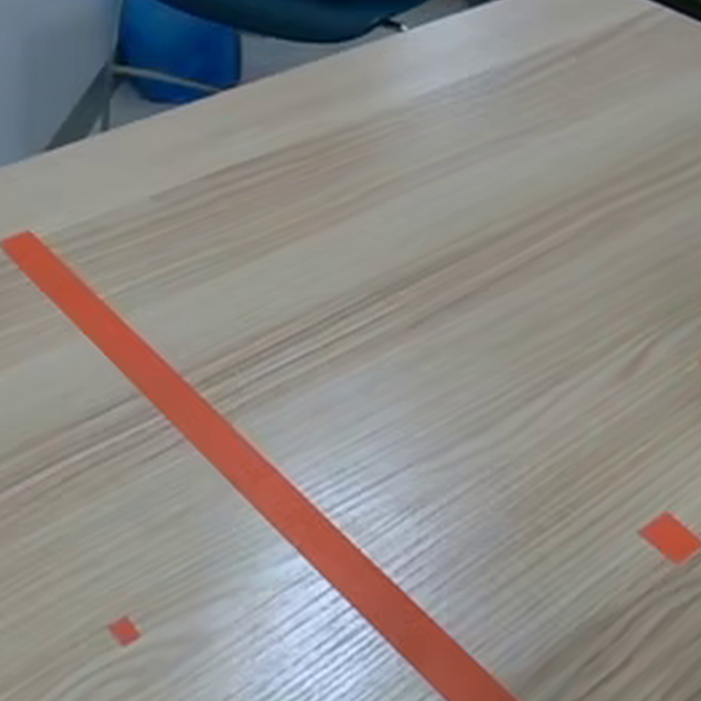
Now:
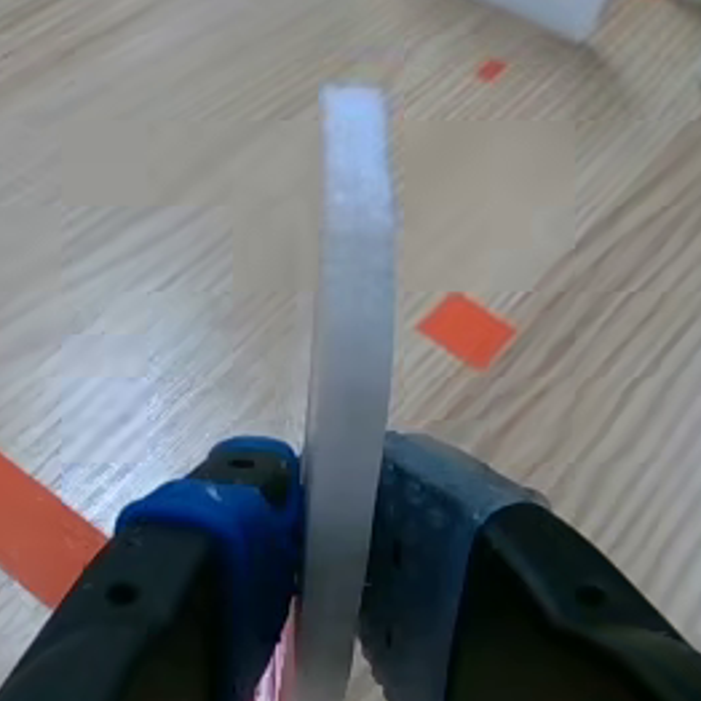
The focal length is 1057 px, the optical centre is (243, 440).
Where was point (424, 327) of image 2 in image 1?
[642, 532]
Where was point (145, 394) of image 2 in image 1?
[468, 547]
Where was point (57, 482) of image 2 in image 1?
[415, 591]
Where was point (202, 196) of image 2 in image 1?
[507, 427]
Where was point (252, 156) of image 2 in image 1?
[542, 404]
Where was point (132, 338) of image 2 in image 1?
[461, 512]
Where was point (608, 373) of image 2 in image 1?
out of view
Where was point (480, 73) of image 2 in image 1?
out of view
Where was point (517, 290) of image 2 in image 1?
out of view
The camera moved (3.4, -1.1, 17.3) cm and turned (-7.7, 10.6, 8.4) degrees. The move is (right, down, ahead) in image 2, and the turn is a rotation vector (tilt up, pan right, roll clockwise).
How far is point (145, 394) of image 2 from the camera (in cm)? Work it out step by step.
Match in image 1: (468, 547)
Lens distortion: small
With the camera's turn undone = (468, 547) rotated by (7.7, -10.6, -8.4) degrees = (272, 385)
Disparity in x = 272 − 145 = 127 px
Pixels from centre = 272 − 243 = 29 px
Depth = (focal length × move right − pixels from centre × move ahead) / disparity = (1057 × 3.4 − 29 × 17.3) / 127 = (3593.8 − 501.7) / 127 = 3092.1 / 127 = 24.3 cm
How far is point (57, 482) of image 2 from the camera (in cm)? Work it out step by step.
Match in image 1: (415, 591)
Lens distortion: small
With the camera's turn undone = (415, 591) rotated by (7.7, -10.6, -8.4) degrees = (227, 435)
Disparity in x = 227 − 57 = 170 px
Pixels from centre = 227 − 243 = -16 px
Depth = (focal length × move right − pixels from centre × move ahead) / disparity = (1057 × 3.4 − (-16) × 17.3) / 170 = (3593.8 − (-276.8)) / 170 = 3870.6 / 170 = 22.8 cm
